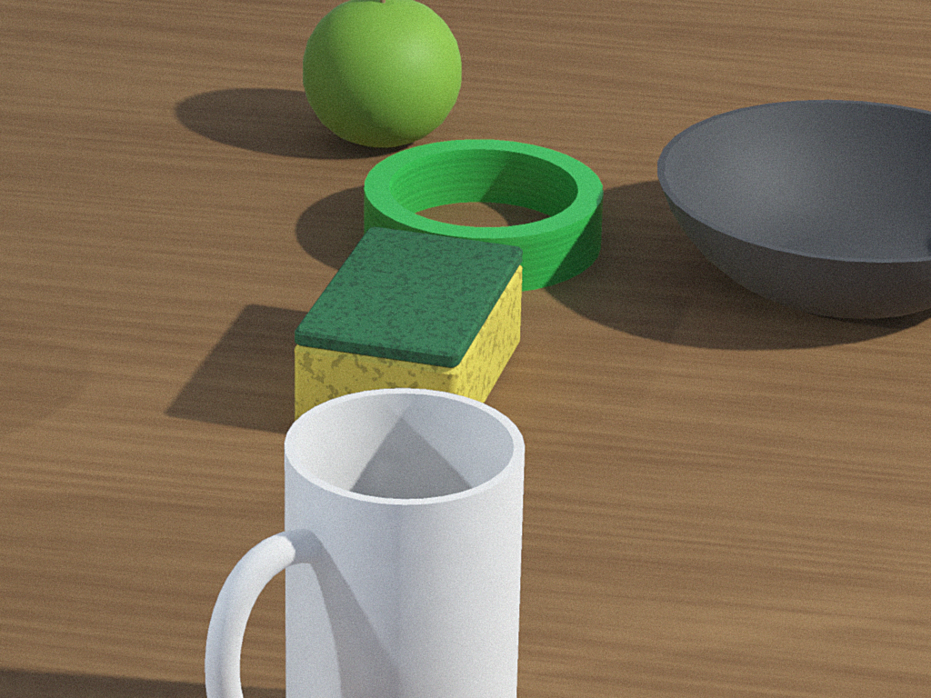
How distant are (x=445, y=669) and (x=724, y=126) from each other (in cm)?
44.3

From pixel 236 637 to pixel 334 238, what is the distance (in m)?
0.42

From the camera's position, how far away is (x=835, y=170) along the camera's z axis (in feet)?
4.39

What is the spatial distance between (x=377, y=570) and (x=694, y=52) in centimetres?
63.2

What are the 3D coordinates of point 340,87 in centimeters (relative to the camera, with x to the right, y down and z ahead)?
(-5.2, -11.0, 136.5)

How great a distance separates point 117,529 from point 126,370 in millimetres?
117

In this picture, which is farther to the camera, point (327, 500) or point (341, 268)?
point (341, 268)

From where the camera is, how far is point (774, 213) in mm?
1324

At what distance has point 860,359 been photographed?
48.47 inches

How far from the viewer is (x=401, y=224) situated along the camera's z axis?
1.27m

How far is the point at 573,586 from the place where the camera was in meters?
1.08

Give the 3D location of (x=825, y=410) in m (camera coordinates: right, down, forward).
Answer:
(0.132, 0.023, 1.194)

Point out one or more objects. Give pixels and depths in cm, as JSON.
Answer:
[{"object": "sponge", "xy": [411, 319], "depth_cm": 116.3}]

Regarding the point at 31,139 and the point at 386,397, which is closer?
the point at 386,397

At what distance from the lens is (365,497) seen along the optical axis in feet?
2.99

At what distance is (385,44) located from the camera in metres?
1.36

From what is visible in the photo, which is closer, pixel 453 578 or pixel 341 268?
pixel 453 578

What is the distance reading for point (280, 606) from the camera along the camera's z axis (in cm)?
106.5
